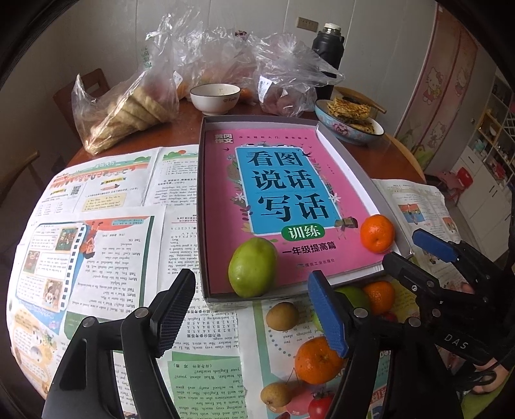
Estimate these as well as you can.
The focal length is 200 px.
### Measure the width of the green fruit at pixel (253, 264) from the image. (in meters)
Roughly 0.035 meters

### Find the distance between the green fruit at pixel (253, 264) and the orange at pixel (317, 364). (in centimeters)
Roughly 9.2 centimeters

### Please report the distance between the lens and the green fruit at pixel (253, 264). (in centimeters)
Roughly 14.2 centimeters

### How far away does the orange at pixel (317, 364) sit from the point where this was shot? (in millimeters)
Roughly 111 millimeters

